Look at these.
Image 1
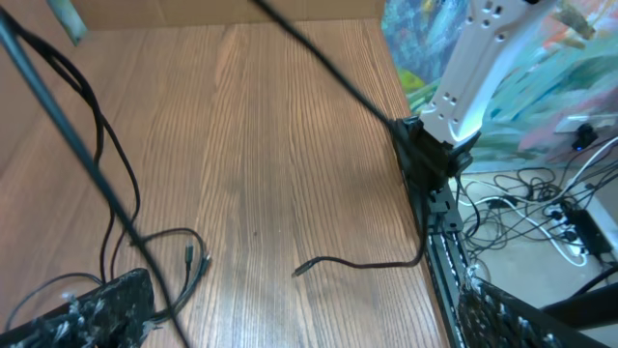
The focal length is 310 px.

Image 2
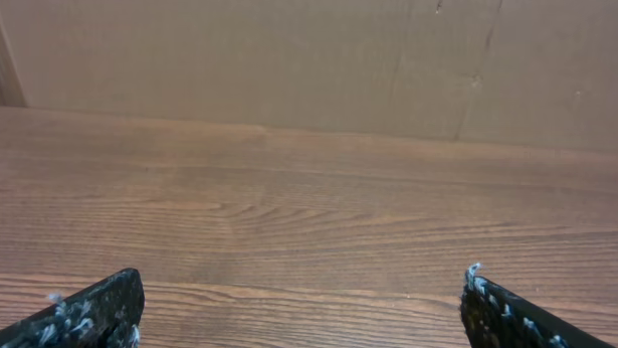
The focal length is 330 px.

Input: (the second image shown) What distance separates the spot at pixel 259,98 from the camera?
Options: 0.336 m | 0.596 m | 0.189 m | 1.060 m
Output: 0.596 m
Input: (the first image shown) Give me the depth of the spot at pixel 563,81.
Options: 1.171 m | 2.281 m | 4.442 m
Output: 1.171 m
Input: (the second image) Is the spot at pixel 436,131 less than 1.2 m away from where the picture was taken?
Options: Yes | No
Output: Yes
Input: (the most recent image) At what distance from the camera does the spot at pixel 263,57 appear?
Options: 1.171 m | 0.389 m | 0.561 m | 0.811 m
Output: 0.561 m
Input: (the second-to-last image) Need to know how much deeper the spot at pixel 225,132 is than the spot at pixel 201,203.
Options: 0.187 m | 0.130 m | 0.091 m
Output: 0.091 m
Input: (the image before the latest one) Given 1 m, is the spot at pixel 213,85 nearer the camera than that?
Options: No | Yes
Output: Yes
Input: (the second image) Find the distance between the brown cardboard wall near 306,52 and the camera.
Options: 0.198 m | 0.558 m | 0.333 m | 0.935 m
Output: 0.558 m
